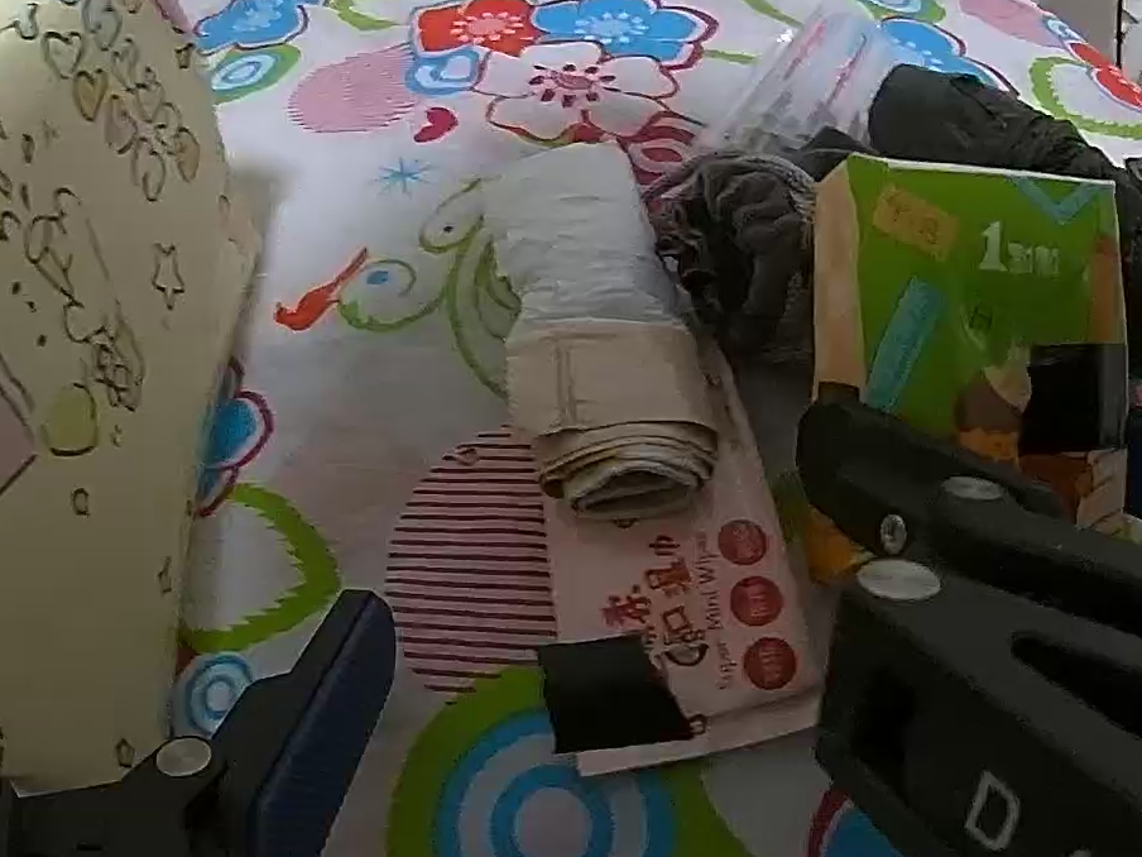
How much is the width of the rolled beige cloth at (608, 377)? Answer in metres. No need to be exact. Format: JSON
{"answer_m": 0.04}

